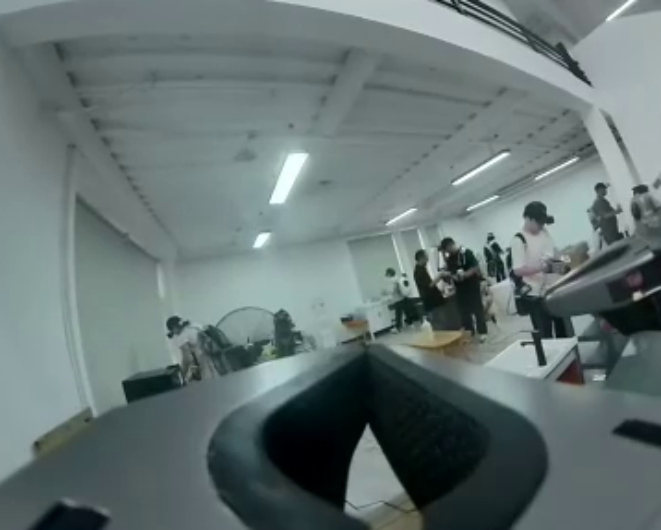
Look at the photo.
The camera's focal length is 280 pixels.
What's the camera depth reading for pixel (432, 93) in m?

2.19 m or so.

Can you tell how much farther the camera is from pixel (242, 139) than from pixel (416, 10) in m?

My estimate is 1.16 m.

Is pixel (508, 74) less than 0.75 m out from the lens? Answer yes or no.

no

Tell me the distance from the viewpoint to pixel (396, 98). [m]

It's about 2.19 m away.

camera to pixel (364, 8) distance pls
[m]

That's 1.09 m.

